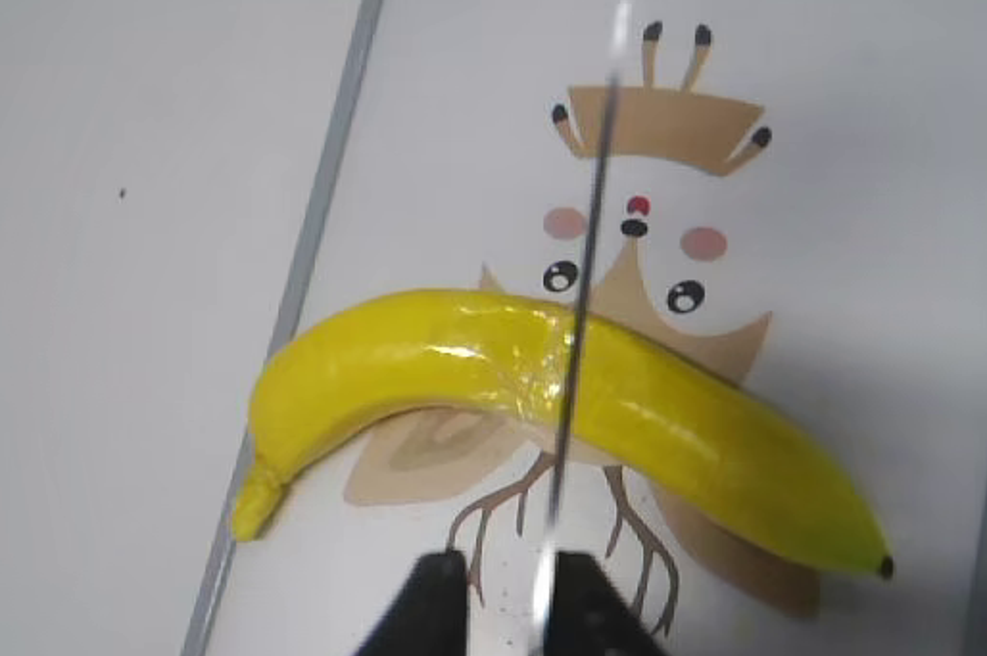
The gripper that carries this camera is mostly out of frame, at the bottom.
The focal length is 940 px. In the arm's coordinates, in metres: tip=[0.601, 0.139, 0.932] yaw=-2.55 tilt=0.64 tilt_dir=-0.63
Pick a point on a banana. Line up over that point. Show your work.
Banana: at (406, 357)
Where the gripper would land: (630, 617)
Offset right in the image ≈ -0.055 m
Offset up in the image ≈ 0.068 m
Image right, in the arm's axes = (cos(yaw), sin(yaw)) = (cos(-2.55), sin(-2.55)) = (-0.830, -0.558)
Image up, in the arm's axes = (-sin(yaw), cos(yaw)) = (0.558, -0.830)
Move = offset right × image right + offset up × image up = -0.055 × (-0.830, -0.558) + 0.068 × (0.558, -0.830) = (0.084, -0.026) m
Target = tip + move = (0.601, 0.139) + (0.084, -0.026) = (0.685, 0.113) m
Length of the move = √(0.084² + (-0.026)²) = 0.088 m
Lined up to begin with (within 0.02 m)? 0.088 ≥ 0.02, so no
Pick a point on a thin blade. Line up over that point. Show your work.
Thin blade: at (598, 188)
Where the gripper would land: (630, 617)
Offset right in the image ≈ -0.006 m
Offset up in the image ≈ 0.127 m
Image right, in the arm's axes = (cos(yaw), sin(yaw)) = (cos(-2.55), sin(-2.55)) = (-0.830, -0.558)
Image up, in the arm's axes = (-sin(yaw), cos(yaw)) = (0.558, -0.830)
Move = offset right × image right + offset up × image up = -0.006 × (-0.830, -0.558) + 0.127 × (0.558, -0.830) = (0.076, -0.102) m
Target = tip + move = (0.601, 0.139) + (0.076, -0.102) = (0.677, 0.037) m
Length of the move = √(0.076² + (-0.102)²) = 0.127 m
Lined up to begin with (within 0.02 m)? 0.127 ≥ 0.02, so no
